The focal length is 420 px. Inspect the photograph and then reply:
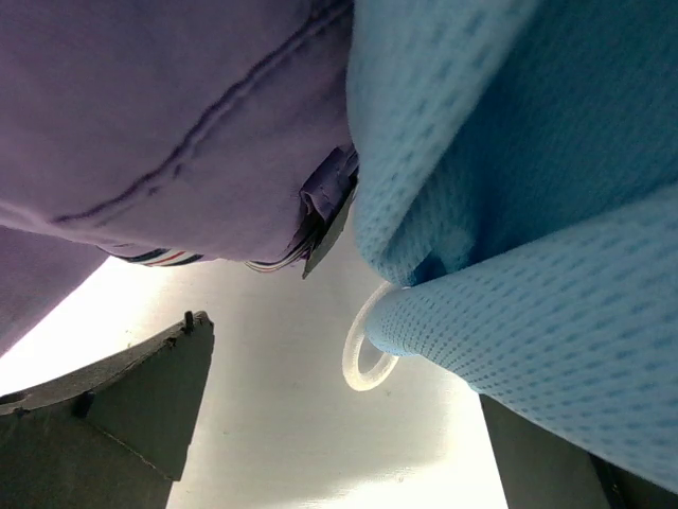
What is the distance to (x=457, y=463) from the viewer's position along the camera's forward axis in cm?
16.4

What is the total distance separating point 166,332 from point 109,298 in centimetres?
5.4

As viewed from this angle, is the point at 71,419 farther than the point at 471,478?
No

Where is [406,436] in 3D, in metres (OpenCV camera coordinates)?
(0.024, 0.070, 0.163)

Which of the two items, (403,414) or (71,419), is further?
(403,414)

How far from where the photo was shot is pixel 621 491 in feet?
0.225

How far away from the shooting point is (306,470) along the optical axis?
0.153 metres

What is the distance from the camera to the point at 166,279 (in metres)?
0.166

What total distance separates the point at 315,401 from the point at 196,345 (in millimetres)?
54

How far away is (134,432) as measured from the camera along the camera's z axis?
0.092 meters

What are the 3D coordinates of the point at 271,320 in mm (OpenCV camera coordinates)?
(-29, 26, 168)

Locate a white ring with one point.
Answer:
(366, 355)

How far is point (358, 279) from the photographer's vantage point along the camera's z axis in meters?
0.180

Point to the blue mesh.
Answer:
(530,212)

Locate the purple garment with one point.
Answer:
(160, 117)

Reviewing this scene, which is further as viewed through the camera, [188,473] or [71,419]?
[188,473]

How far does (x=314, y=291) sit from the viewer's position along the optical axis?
0.175m

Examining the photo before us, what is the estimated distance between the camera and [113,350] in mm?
155

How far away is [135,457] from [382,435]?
96 millimetres

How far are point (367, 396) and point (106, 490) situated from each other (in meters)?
0.101
